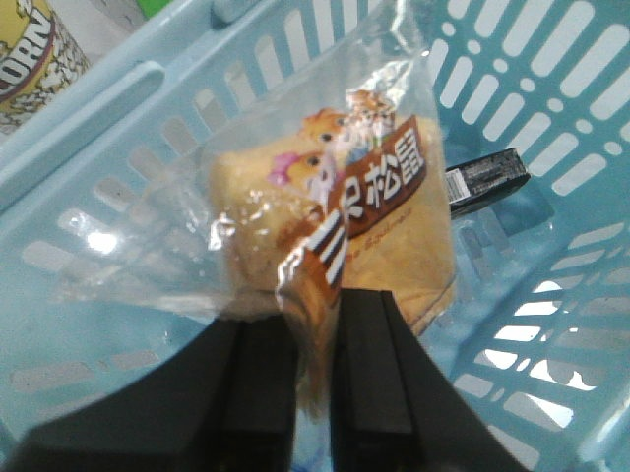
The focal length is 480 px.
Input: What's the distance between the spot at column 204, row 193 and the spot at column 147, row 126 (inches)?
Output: 3.9 inches
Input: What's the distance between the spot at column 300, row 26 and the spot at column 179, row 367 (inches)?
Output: 7.7 inches
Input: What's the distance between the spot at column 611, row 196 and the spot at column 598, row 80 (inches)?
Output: 2.9 inches
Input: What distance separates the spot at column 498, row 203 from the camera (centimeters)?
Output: 34.2 centimeters
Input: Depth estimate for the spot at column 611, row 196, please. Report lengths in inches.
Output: 10.9 inches
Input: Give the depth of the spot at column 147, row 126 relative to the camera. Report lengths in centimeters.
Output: 20.3 centimeters
